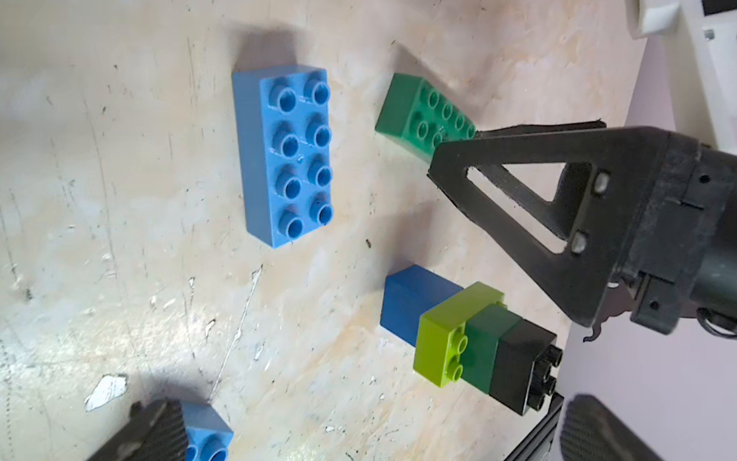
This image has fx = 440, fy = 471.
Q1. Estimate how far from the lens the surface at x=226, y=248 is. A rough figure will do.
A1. about 18 centimetres

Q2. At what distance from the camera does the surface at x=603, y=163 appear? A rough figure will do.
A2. about 15 centimetres

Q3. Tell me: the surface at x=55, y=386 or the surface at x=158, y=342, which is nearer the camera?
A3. the surface at x=55, y=386

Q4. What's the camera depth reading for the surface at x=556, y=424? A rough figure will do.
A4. about 81 centimetres

